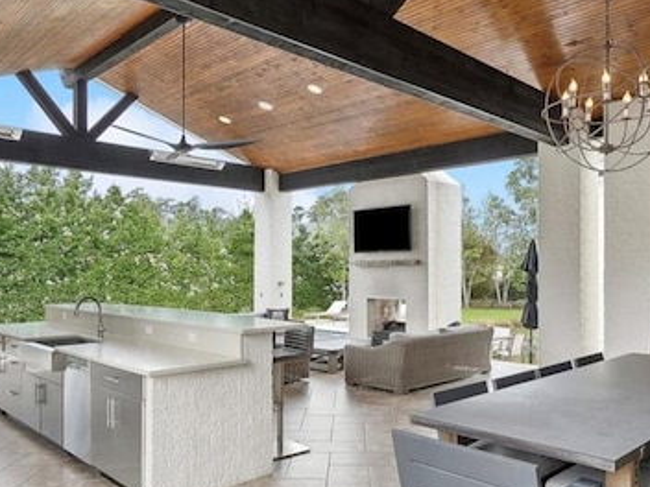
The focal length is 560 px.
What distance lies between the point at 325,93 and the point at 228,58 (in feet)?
4.43

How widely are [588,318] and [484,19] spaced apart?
3765 millimetres

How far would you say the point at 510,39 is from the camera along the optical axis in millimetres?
5699

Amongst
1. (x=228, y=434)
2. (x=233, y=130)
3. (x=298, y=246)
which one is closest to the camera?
(x=228, y=434)

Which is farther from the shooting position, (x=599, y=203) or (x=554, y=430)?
(x=599, y=203)

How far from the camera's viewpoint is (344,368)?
6.93 meters

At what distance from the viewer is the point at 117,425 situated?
3.46 m

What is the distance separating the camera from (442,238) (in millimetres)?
9565

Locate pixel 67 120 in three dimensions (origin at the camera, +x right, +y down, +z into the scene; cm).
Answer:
(-355, -169, 806)

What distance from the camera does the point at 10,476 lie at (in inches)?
149

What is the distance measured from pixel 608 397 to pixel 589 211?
4.74 metres

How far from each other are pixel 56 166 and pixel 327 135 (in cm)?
396

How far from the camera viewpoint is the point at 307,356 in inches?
250

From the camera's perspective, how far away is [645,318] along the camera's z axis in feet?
19.8

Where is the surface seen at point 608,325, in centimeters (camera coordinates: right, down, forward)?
(328, 95, 633)

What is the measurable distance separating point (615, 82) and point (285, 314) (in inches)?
238

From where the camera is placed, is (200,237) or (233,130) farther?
(200,237)

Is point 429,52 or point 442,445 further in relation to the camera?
point 429,52

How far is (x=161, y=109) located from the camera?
9.33 meters

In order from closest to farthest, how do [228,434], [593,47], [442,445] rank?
1. [442,445]
2. [228,434]
3. [593,47]

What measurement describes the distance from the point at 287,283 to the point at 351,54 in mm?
8303

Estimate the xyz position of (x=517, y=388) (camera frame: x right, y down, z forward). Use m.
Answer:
(1.02, 0.76, 2.90)

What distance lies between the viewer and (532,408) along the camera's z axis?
249cm
